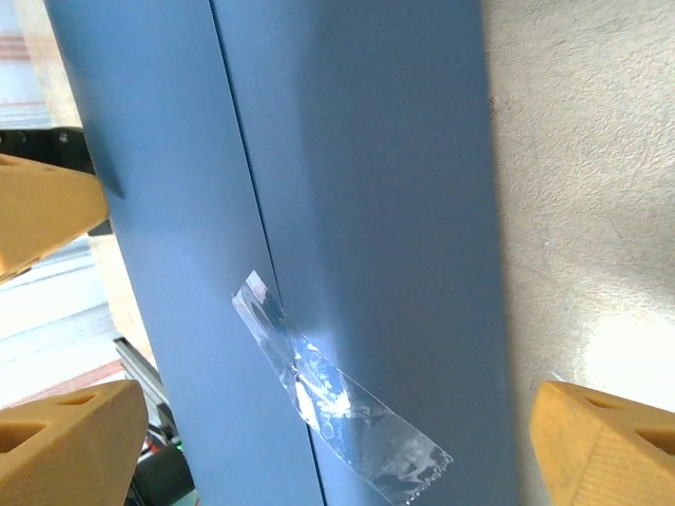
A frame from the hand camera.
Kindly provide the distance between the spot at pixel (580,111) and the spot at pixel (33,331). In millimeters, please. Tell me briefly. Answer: Roughly 784mm.
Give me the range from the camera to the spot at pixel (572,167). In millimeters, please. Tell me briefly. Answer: 108mm, roughly.
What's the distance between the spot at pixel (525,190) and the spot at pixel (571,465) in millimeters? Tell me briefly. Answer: ~72mm
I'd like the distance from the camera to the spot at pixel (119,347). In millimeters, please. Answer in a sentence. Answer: The depth is 722mm.
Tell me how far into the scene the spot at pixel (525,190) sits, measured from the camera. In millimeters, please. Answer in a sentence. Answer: It's about 119mm away.
